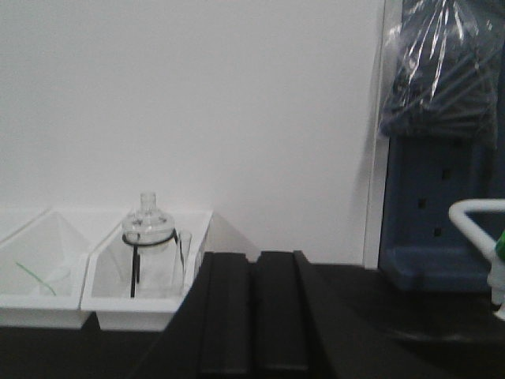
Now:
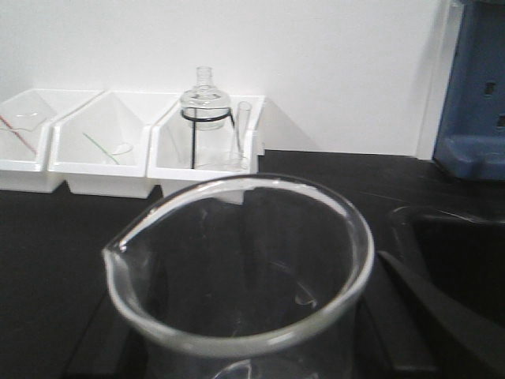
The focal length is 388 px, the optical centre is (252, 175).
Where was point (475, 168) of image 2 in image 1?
[417, 281]
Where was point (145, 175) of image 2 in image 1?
[78, 307]
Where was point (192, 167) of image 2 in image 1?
[132, 294]
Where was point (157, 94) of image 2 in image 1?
[103, 211]
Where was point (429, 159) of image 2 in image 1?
[375, 267]
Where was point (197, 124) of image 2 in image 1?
[139, 249]
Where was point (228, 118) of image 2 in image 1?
[172, 240]
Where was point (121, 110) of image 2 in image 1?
[65, 227]
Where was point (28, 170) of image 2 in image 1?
out of view
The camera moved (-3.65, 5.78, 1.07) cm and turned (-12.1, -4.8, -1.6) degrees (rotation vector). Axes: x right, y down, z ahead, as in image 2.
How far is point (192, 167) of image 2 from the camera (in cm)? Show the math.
In image 1: (132, 294)
Lens distortion: small
With the camera's turn undone = (132, 294) rotated by (12.1, 4.8, 1.6) degrees = (169, 204)
Disparity in y = 204 − 167 = 37 px
Pixels from centre = 204 − 175 = 29 px
Depth = (focal length × move down − pixels from centre × move ahead) / disparity = (388 × 5.78 − 29 × 1.07) / 37 = (2242.64 − 31.03) / 37 = 2211.61 / 37 = 59.8 cm
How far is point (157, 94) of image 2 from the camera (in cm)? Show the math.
In image 1: (103, 211)
Lens distortion: small
With the camera's turn undone = (103, 211) rotated by (12.1, 4.8, 1.6) degrees = (139, 125)
Disparity in y = 125 − 94 = 31 px
Pixels from centre = 125 − 175 = -50 px
Depth = (focal length × move down − pixels from centre × move ahead) / disparity = (388 × 5.78 − (-50) × 1.07) / 31 = (2242.64 − (-53.5)) / 31 = 2296.14 / 31 = 74.1 cm
